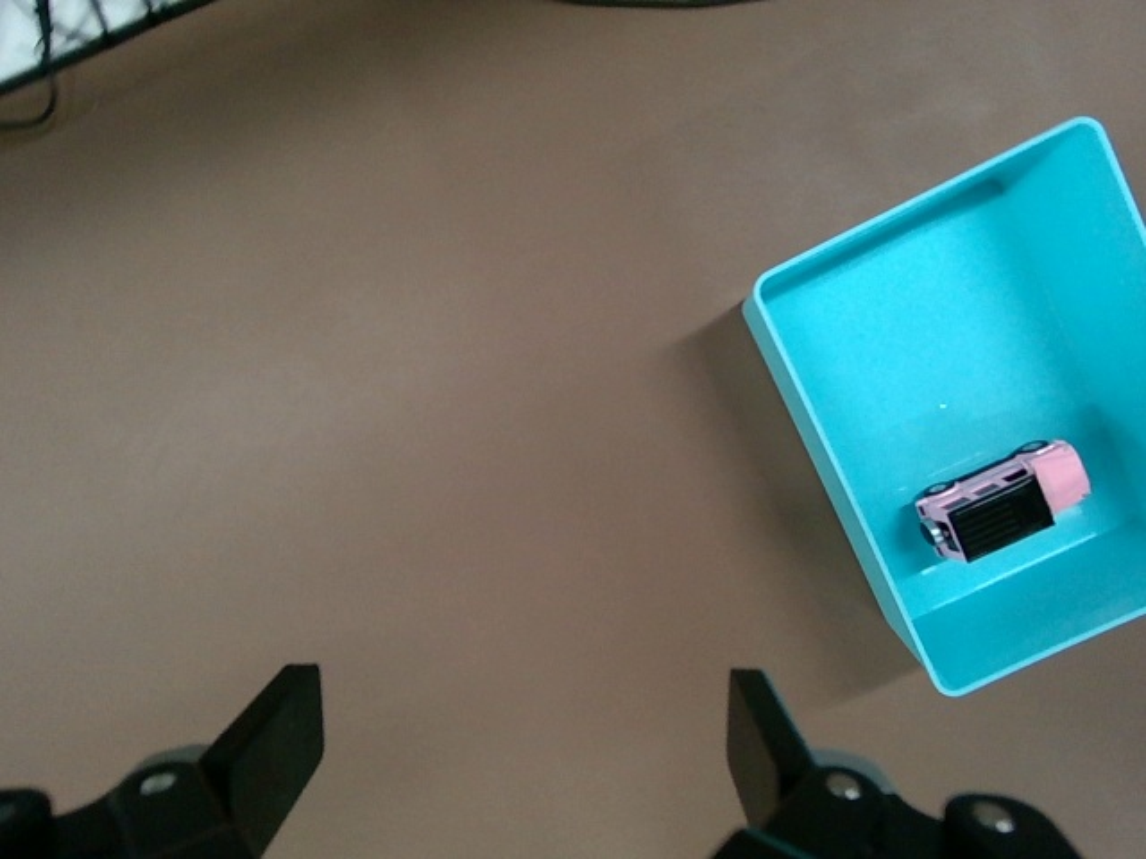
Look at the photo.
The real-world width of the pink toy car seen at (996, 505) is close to 6 cm.
